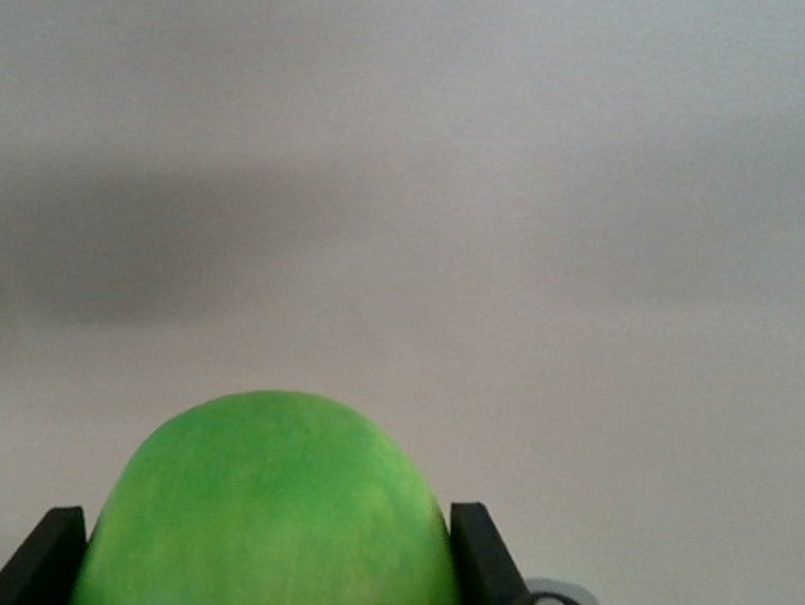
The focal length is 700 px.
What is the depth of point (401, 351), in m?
0.38
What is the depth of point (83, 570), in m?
0.12
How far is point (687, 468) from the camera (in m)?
0.41
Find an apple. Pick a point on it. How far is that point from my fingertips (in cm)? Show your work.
Where the fingertips would meet: pixel (268, 523), depth ≈ 16.4 cm
Apple: pixel (267, 559), depth ≈ 11.1 cm
Forward = object depth - fingertip depth = 11.1 - 16.4 = -5.3 cm
Right of the fingertips ≈ 0.3 cm
Down from the fingertips ≈ -1.4 cm
Distance = √(forward² + right² + down²) = √((-5.3)² + 0.3² + (-1.4)²) = 5.5 cm
